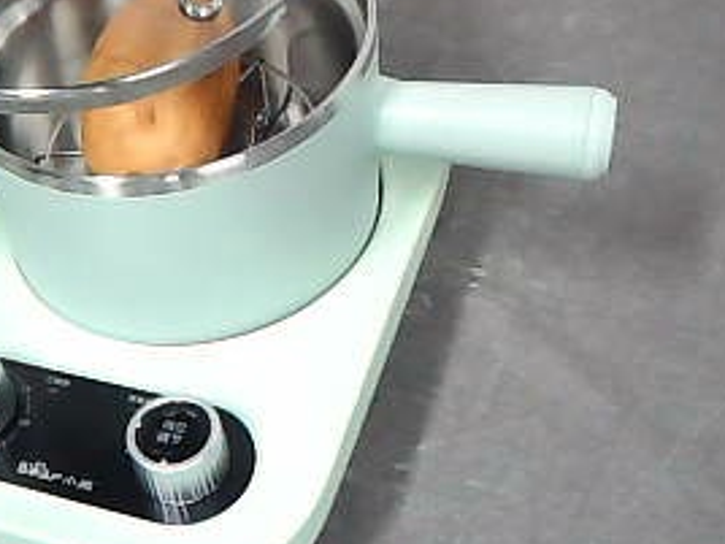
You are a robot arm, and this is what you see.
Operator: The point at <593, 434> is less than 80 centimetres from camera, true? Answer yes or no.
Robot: Yes
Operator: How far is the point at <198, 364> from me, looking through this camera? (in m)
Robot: 0.44 metres
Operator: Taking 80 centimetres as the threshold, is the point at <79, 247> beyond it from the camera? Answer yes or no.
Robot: No
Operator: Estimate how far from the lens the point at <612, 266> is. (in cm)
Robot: 54 centimetres
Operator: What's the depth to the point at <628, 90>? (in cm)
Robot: 61 centimetres
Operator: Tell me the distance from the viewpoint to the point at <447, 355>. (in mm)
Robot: 510 millimetres
